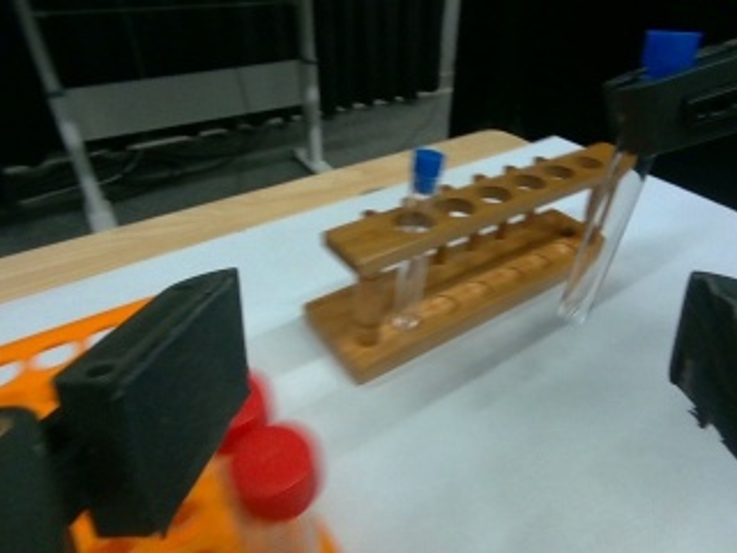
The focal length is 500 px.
1. Distance of the spot at (682, 519) from the lens in cm? Leave out the unit.
21.8
2. What's the distance to the spot at (415, 125) from the camera position in cm? Leave out the unit.
232.9
3. Estimate depth: the blue-capped tube seen at (424, 220). I need it in cm. Leave out the unit.
26.8
4. Find the real distance, not the image one, between the blue-capped tube seen at (424, 220) and the wooden tube rack seen at (466, 259). I need it in cm. Leave out the unit.
10.4
5. Tell me the distance between the camera and the spot at (86, 97). I need it in cm. Leave out the unit.
149.5
6. Is the wooden tube rack seen at (466, 259) nearer to the point the photo was taken from than the spot at (102, 243)? Yes or no?
Yes.
